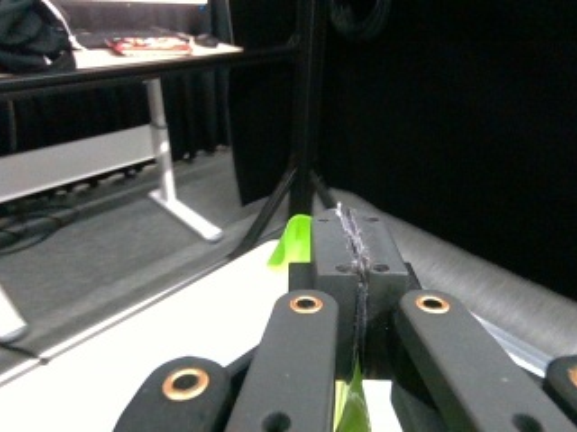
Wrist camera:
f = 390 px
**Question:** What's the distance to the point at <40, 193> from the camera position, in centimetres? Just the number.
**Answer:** 183.2

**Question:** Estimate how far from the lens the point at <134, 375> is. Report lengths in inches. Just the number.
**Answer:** 14.2

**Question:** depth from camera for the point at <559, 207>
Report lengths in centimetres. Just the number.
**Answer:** 107.9

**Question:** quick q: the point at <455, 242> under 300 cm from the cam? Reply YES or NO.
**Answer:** YES

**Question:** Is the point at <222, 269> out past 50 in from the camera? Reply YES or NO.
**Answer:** NO

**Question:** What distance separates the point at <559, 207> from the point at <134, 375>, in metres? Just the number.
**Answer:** 1.180

